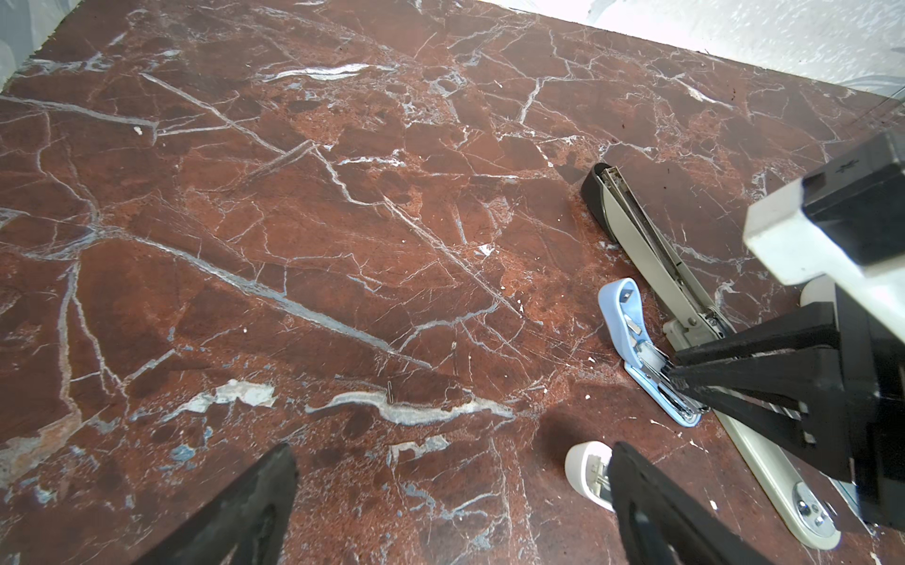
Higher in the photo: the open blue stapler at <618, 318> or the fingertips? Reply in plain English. In the photo, the open blue stapler at <618, 318> appears higher than the fingertips.
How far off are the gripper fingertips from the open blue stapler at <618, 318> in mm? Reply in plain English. Close to 157 mm.
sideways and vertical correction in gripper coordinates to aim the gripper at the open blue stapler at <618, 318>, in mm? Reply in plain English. Move the gripper 109 mm right and 24 mm down.
